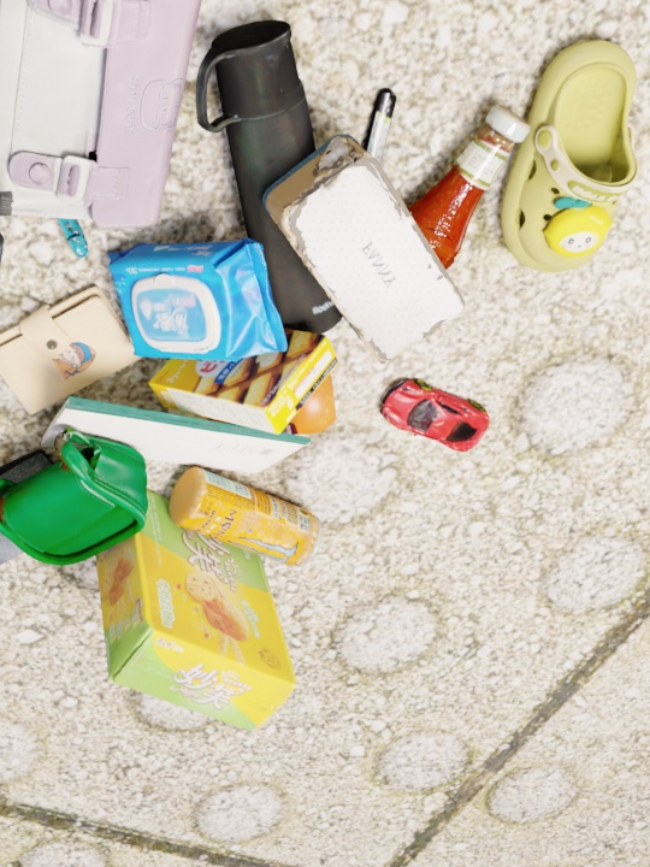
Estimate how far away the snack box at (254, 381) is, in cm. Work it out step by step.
Edges: (149, 381), (329, 381)
Actual span parallel to the image plane ≈ 14.8 cm
Apparent span = 329 - 149 = 180 px
Focal length ≈ 1100 px
Depth = focal length × actual span / apparent span = 1100 × 14.8 / 180 = 90.4 cm
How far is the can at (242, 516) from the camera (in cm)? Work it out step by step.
Edges: (171, 492), (315, 542)
Actual span parallel to the image plane ≈ 14.6 cm
Apparent span = √((315 - 171)² + (542 - 492)²) = 152 px
Depth = focal length × actual span / apparent span = 1100 × 14.6 / 152 = 105.7 cm
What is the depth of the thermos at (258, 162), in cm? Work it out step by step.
Edges: (238, 25), (311, 331)
Actual span parallel to the image plane ≈ 24.7 cm
Apparent span = √((311 - 238)² + (331 - 25)²) = 315 px
Depth = focal length × actual span / apparent span = 1100 × 24.7 / 315 = 86.3 cm
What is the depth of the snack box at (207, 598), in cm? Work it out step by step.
Edges: (159, 494), (159, 698)
Actual span parallel to the image plane ≈ 18.8 cm
Apparent span = 698 - 494 = 204 px
Depth = focal length × actual span / apparent span = 1100 × 18.8 / 204 = 101.4 cm
